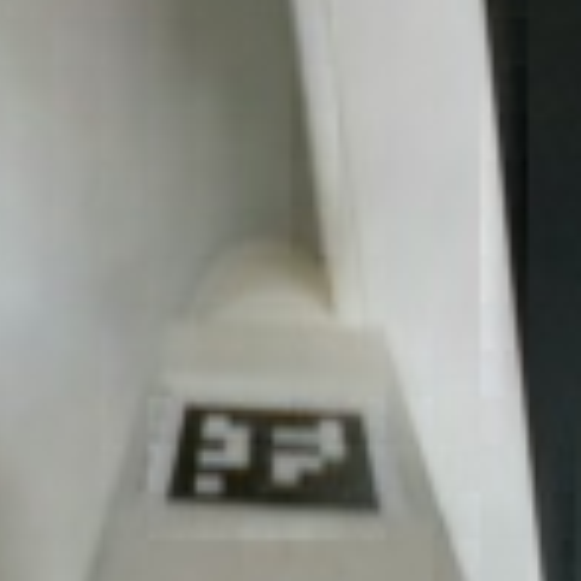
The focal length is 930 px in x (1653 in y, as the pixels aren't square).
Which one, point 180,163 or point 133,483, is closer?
point 133,483

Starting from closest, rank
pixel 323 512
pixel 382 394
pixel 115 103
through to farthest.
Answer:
1. pixel 323 512
2. pixel 382 394
3. pixel 115 103

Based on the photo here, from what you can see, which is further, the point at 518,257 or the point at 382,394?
the point at 518,257

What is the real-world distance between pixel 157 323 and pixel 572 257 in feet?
0.23

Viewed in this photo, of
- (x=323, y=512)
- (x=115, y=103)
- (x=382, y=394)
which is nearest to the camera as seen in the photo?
(x=323, y=512)

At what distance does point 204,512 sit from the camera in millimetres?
77

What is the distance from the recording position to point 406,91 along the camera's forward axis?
0.12m

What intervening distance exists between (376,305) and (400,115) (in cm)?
1.5

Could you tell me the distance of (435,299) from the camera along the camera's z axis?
0.13 meters

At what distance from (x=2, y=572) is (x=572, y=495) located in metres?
0.10

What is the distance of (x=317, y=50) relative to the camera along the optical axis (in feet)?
0.41

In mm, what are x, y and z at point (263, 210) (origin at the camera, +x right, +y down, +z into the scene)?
(-4, -7, 153)

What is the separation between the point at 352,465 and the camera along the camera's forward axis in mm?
85

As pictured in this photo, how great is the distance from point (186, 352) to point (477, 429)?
4.2 cm

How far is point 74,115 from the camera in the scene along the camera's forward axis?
15.0 cm

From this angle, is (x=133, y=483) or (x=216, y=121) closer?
(x=133, y=483)

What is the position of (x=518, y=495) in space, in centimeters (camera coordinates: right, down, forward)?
(3.2, 1.6, 13.2)

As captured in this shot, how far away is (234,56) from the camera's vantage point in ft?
0.49

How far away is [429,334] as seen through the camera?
12.9 centimetres

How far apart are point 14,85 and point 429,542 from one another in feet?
0.32

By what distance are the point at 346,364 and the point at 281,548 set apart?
40 millimetres

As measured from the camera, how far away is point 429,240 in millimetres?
127

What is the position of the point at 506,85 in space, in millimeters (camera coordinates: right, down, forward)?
(35, -19, 156)
